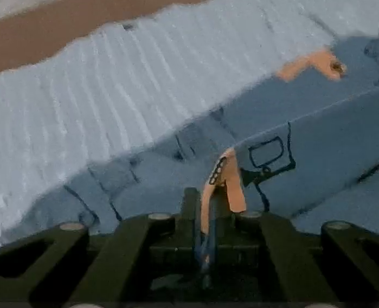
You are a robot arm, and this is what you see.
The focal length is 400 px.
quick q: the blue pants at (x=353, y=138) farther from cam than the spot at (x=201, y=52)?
no
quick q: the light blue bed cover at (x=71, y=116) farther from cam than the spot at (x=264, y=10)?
no
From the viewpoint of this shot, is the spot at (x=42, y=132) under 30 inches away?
yes
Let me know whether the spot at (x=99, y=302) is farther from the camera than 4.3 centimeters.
yes
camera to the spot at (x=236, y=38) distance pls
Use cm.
~44.0 centimeters
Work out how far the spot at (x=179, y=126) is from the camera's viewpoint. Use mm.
~312 millimeters
